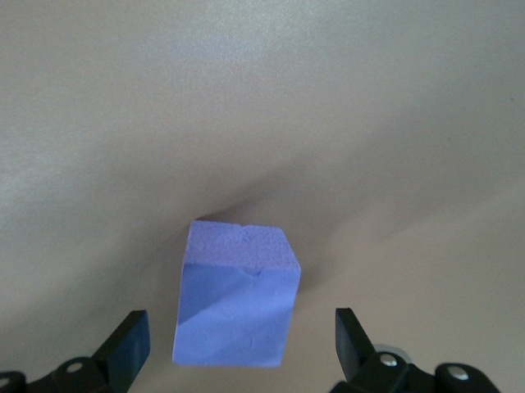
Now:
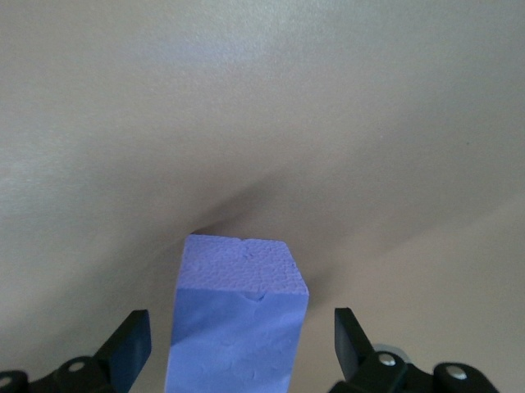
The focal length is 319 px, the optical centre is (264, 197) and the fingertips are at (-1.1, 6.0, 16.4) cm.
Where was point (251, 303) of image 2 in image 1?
[249, 278]
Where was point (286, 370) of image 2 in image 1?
[281, 339]
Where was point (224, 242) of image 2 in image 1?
[225, 227]
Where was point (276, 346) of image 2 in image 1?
[271, 317]
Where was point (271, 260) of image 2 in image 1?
[268, 243]
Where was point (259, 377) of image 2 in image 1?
[256, 345]
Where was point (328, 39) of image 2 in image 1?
[320, 43]
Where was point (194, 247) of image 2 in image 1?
[199, 231]
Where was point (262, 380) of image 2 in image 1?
[259, 348]
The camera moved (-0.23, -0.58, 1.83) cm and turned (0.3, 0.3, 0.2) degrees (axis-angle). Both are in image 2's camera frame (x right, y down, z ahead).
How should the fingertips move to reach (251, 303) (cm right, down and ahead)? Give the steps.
Same point in image 1: (249, 278)
Lens distortion: small
With the camera's turn undone = (249, 278) rotated by (-0.3, -0.3, -0.2) degrees = (248, 280)
Parallax in y = 280 − 303 = -23 px
Pixels from centre = 280 − 197 = 83 px
Depth = (focal length × move down − pixels from centre × move ahead) / parallax = (319 × (-0.58) − 83 × 1.83) / (-23) = (-185.02 − 151.89) / (-23) = -336.91 / (-23) = 14.6 cm
Right of the camera = (x − centre x) × depth / focal length = (251 − 264) × 14.6 / 319 = -0.6 cm
Down from the camera = (y − centre y) × depth / focal length = (303 − 197) × 14.6 / 319 = 4.9 cm
Offset = (right, down, depth) − fingertips = (-0.6, 4.9, 14.6) − (-1.1, 6.0, 16.4) = (0.5, -1.1, -1.8) cm
Between the fingers? maybe
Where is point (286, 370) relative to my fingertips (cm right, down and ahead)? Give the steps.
Same point in image 1: (281, 339)
Lens distortion: small
With the camera's turn undone = (281, 339) rotated by (-0.3, -0.3, -0.2) degrees = (280, 341)
Parallax in y = 341 − 370 = -29 px
Pixels from centre = 341 − 197 = 144 px
Depth = (focal length × move down − pixels from centre × move ahead) / parallax = (319 × (-0.58) − 144 × 1.83) / (-29) = (-185.02 − 263.52) / (-29) = -448.54 / (-29) = 15.5 cm
Right of the camera = (x − centre x) × depth / focal length = (286 − 264) × 15.5 / 319 = 1.1 cm
Down from the camera = (y − centre y) × depth / focal length = (370 − 197) × 15.5 / 319 = 8.4 cm
Offset = (right, down, depth) − fingertips = (1.1, 8.4, 15.5) − (-1.1, 6.0, 16.4) = (2.2, 2.4, -0.9) cm
Between the fingers? no
